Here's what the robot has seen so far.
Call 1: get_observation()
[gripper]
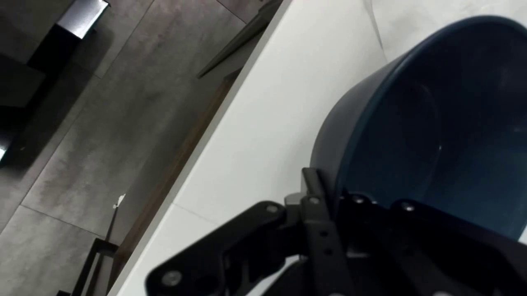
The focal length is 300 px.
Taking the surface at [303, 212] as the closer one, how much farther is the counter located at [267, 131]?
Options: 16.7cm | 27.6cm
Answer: 16.7cm
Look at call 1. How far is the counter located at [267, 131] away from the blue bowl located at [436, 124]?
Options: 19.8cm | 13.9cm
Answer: 13.9cm
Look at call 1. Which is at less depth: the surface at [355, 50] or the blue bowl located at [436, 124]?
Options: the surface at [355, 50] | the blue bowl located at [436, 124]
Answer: the blue bowl located at [436, 124]
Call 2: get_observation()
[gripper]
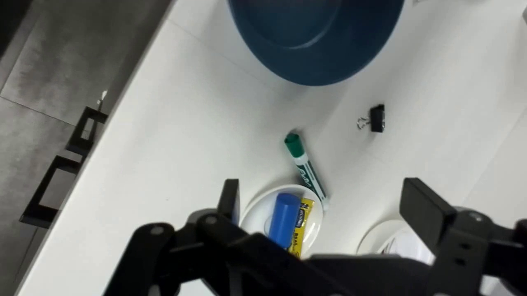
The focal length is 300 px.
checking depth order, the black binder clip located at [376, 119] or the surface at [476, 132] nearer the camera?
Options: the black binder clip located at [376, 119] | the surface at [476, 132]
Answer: the black binder clip located at [376, 119]
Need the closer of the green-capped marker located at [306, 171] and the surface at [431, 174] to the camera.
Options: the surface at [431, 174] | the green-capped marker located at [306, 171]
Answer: the green-capped marker located at [306, 171]
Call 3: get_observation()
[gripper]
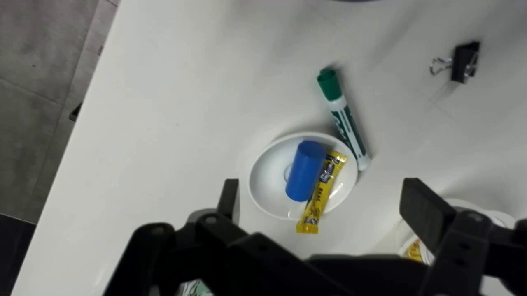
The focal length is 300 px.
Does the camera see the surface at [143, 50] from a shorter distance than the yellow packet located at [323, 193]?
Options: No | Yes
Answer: Yes
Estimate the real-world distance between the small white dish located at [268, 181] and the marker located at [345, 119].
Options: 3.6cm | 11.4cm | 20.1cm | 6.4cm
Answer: 11.4cm
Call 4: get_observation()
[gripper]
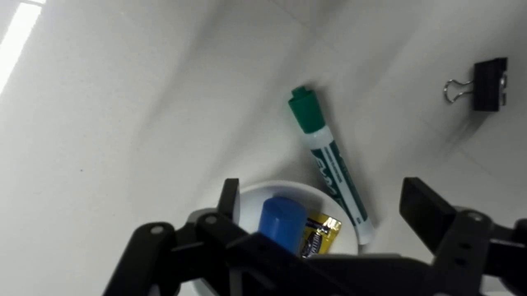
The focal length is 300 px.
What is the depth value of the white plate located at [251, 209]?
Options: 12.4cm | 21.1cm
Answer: 21.1cm
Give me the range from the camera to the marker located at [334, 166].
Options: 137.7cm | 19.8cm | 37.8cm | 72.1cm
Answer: 19.8cm
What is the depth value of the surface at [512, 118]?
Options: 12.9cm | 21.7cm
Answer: 21.7cm
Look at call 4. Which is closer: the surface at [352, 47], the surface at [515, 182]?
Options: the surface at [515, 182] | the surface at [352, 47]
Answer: the surface at [352, 47]
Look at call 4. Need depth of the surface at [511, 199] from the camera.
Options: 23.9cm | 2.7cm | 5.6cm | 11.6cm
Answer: 23.9cm
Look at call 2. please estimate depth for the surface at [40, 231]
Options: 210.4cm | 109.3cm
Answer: 109.3cm
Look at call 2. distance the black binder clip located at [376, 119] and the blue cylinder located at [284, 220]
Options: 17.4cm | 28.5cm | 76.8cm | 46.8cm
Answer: 17.4cm
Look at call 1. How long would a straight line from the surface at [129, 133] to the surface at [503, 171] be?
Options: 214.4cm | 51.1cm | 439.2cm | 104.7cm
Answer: 104.7cm
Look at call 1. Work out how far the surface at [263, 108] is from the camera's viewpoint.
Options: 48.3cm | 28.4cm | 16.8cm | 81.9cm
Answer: 28.4cm
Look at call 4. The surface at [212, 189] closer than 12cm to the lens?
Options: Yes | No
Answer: No
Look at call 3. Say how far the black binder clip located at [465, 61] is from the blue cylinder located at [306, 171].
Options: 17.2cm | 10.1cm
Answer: 17.2cm
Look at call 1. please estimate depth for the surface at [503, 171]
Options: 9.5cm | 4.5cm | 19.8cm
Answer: 19.8cm
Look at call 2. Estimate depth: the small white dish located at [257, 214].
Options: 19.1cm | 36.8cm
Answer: 36.8cm
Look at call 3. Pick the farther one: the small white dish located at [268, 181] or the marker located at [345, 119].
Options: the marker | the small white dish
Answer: the small white dish
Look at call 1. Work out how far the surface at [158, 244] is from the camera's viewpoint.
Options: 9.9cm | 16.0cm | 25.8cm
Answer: 25.8cm
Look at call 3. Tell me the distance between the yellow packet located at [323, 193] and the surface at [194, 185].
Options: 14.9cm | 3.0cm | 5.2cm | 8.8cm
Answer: 14.9cm
